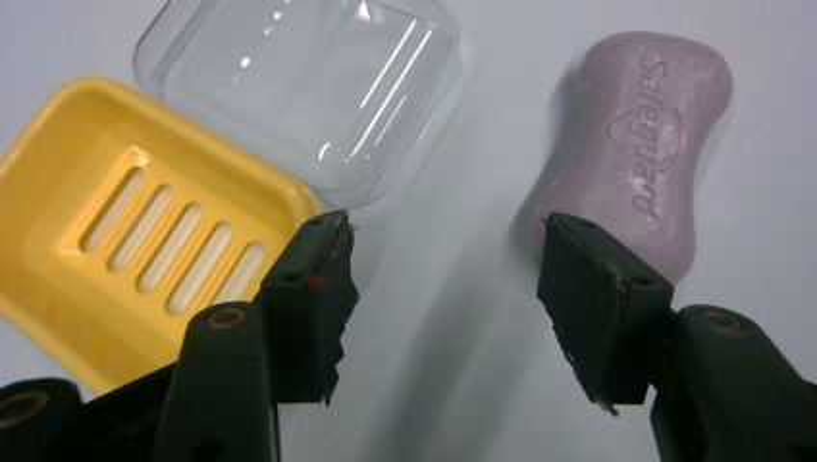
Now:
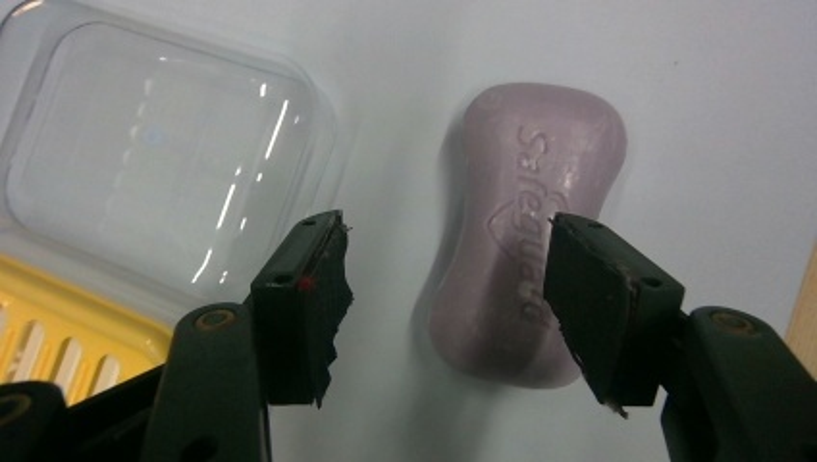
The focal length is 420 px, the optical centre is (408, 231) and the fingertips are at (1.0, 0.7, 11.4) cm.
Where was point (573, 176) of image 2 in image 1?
[688, 96]
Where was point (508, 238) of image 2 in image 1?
[625, 141]
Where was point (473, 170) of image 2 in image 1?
[593, 90]
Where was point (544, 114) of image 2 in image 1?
[666, 46]
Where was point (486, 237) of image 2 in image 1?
[603, 139]
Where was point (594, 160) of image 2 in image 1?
[708, 88]
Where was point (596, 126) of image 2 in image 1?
[711, 61]
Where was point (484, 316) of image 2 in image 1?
[597, 202]
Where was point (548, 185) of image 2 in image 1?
[665, 102]
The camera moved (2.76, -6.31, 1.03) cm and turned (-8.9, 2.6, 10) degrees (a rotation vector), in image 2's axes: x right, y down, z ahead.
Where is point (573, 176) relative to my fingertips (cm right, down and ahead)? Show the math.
In image 1: (688, 96)
Lens distortion: small
Without the rotation = (688, 96) rotated by (8.9, -2.6, -10) degrees = (646, -24)
Parallax in y = -24 - 176 = -200 px
Pixels from centre = -24 - 231 = -255 px
Depth = (focal length * move down - pixels from centre * move ahead) / parallax = (420 * (-6.31) - (-255) * 1.03) / (-200) = (-2650.2 - (-262.65)) / (-200) = -2387.55 / (-200) = 11.9 cm
Right of the camera = (x - centre x) * depth / focal length = (573 - 408) * 11.9 / 420 = 4.7 cm
Down from the camera = (y - centre y) * depth / focal length = (176 - 231) * 11.9 / 420 = -1.6 cm
From the fingertips = (right, down, depth) - fingertips = (4.7, -1.6, 11.9) - (1.0, 0.7, 11.4) = (3.7, -2.3, 0.5) cm
Between the fingers? no
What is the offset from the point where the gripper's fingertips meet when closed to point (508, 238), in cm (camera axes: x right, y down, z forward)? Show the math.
In image 1: (625, 141)
Lens distortion: small
Without the rotation = (625, 141) rotated by (8.9, -2.6, -10) degrees = (587, 36)
Parallax in y = 36 - 238 = -202 px
Pixels from centre = 36 - 231 = -195 px
Depth = (focal length * move down - pixels from centre * move ahead) / parallax = (420 * (-6.31) - (-195) * 1.03) / (-202) = (-2650.2 - (-200.85)) / (-202) = -2449.35 / (-202) = 12.1 cm
Right of the camera = (x - centre x) * depth / focal length = (508 - 408) * 12.1 / 420 = 2.9 cm
Down from the camera = (y - centre y) * depth / focal length = (238 - 231) * 12.1 / 420 = 0.2 cm
From the fingertips = (right, down, depth) - fingertips = (2.9, 0.2, 12.1) - (1.0, 0.7, 11.4) = (1.9, -0.5, 0.7) cm
Between the fingers? maybe
